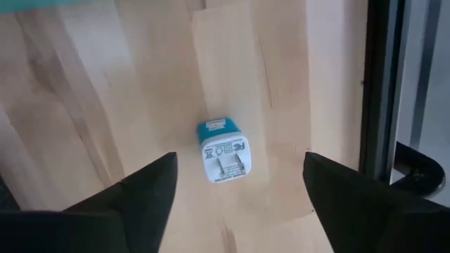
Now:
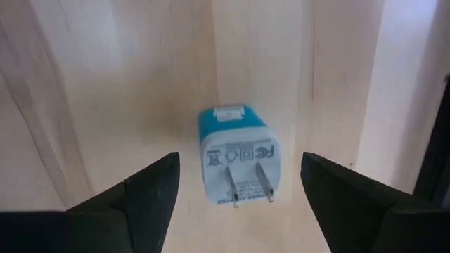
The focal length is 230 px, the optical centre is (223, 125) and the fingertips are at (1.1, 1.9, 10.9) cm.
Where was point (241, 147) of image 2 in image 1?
[224, 145]
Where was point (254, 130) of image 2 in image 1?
[231, 134]
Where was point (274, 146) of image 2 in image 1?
[244, 142]
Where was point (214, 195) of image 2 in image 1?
[212, 176]
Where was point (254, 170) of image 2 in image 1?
[234, 158]
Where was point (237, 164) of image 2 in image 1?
[223, 155]
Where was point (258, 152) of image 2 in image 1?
[235, 147]
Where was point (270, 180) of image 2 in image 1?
[244, 164]
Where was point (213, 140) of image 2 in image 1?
[207, 143]
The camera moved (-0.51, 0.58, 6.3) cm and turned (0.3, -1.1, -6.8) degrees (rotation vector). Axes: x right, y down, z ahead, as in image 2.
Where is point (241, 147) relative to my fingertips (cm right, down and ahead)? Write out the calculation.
In image 1: (224, 145)
Lens distortion: small
With the camera's turn undone = (224, 145) rotated by (-0.3, 1.1, 6.8) degrees = (226, 146)
Parallax in x = 226 - 241 = -15 px
Pixels from centre = 226 - 223 = 3 px
Depth = (focal length * move right - pixels from centre * move ahead) / parallax = (230 * (-0.51) - 3 * 6.3) / (-15) = (-117.3 - 18.9) / (-15) = -136.2 / (-15) = 9.1 cm
Right of the camera = (x - centre x) * depth / focal length = (241 - 223) * 9.1 / 230 = 0.7 cm
Down from the camera = (y - centre y) * depth / focal length = (147 - 125) * 9.1 / 230 = 0.9 cm
From the fingertips = (right, down, depth) - fingertips = (0.7, 0.9, 9.1) - (1.1, 1.9, 10.9) = (-0.4, -1.0, -1.8) cm
Would the fingertips close on that exact spot? maybe
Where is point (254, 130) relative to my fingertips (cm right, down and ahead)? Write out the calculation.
In image 1: (231, 134)
Lens distortion: small
With the camera's turn undone = (231, 134) rotated by (-0.3, 1.1, 6.8) degrees = (234, 136)
Parallax in x = 234 - 254 = -20 px
Pixels from centre = 234 - 223 = 11 px
Depth = (focal length * move right - pixels from centre * move ahead) / parallax = (230 * (-0.51) - 11 * 6.3) / (-20) = (-117.3 - 69.3) / (-20) = -186.6 / (-20) = 9.3 cm
Right of the camera = (x - centre x) * depth / focal length = (254 - 223) * 9.3 / 230 = 1.3 cm
Down from the camera = (y - centre y) * depth / focal length = (130 - 125) * 9.3 / 230 = 0.2 cm
From the fingertips = (right, down, depth) - fingertips = (1.3, 0.2, 9.3) - (1.1, 1.9, 10.9) = (0.2, -1.7, -1.6) cm
Would the fingertips close on that exact spot? no
